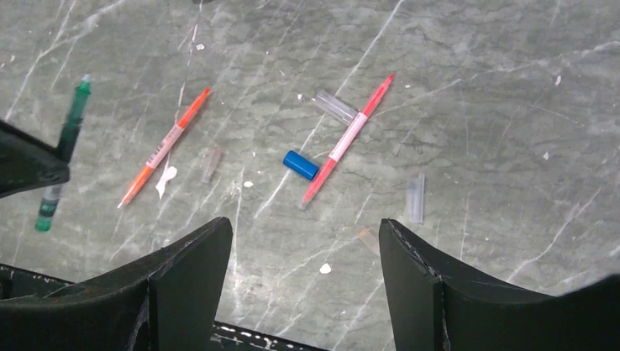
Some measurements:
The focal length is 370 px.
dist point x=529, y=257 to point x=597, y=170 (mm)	94
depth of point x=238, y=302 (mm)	343
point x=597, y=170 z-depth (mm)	304
